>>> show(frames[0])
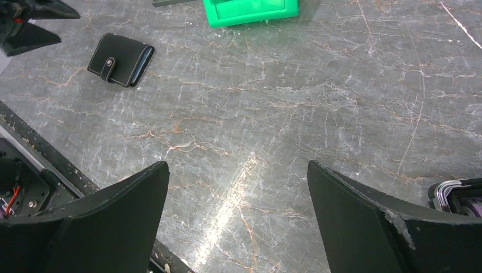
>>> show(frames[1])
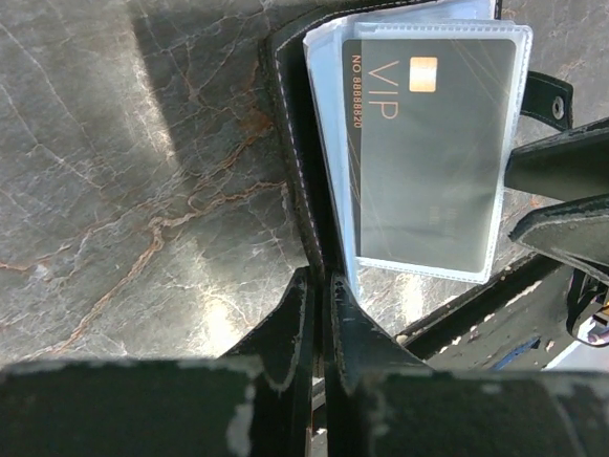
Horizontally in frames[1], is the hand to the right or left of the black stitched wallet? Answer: left
